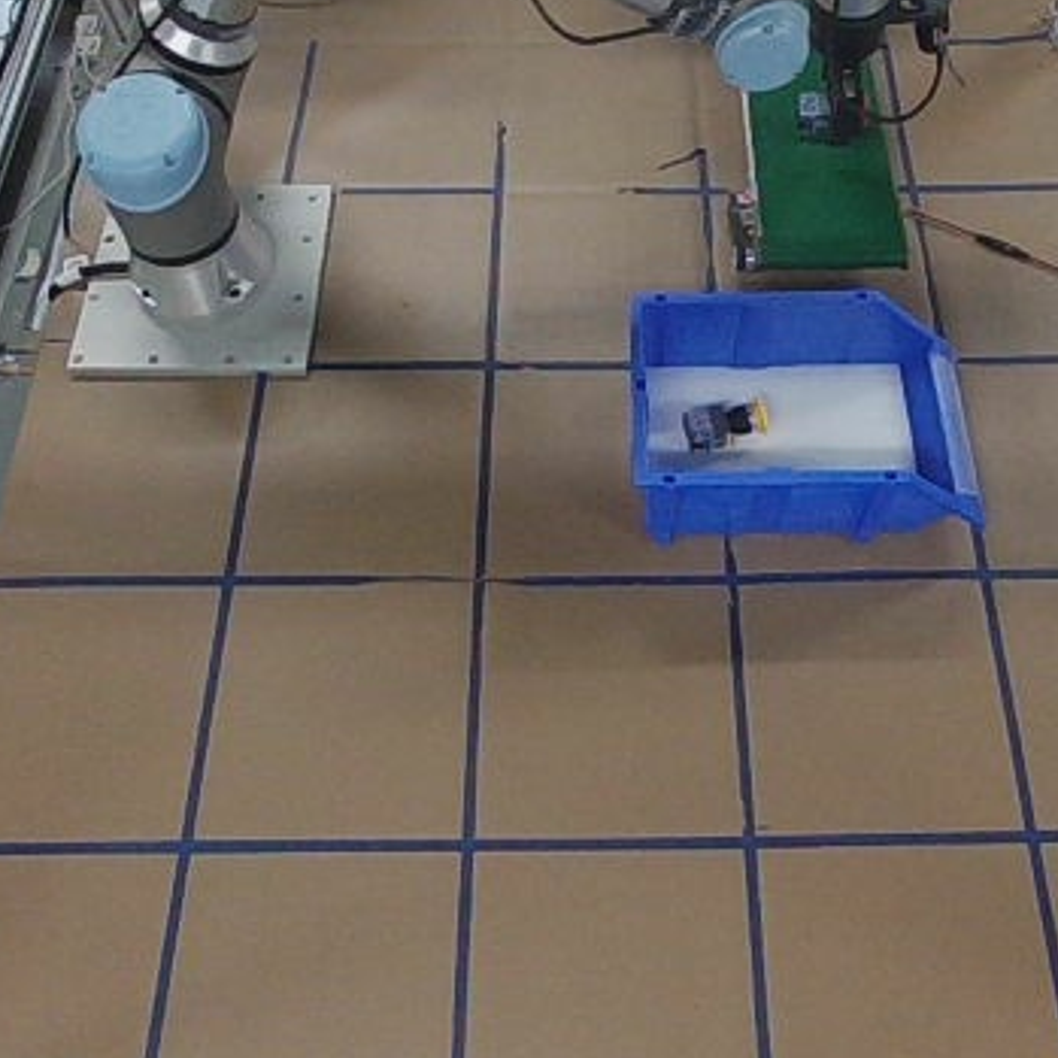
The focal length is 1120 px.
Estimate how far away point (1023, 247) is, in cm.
125.1
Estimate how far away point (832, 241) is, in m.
1.169
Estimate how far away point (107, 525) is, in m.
1.092
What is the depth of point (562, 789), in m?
0.967
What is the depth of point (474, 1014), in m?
0.886
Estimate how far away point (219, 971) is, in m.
0.901
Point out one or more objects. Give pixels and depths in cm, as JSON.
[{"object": "red black conveyor wire", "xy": [1004, 247], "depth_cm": 124.1}]
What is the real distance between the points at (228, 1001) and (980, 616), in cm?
72.3
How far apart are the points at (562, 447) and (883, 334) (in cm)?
33.7
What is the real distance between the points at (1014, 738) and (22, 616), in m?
0.913
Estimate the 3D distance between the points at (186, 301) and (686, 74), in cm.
65.9
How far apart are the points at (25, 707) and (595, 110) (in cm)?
88.6
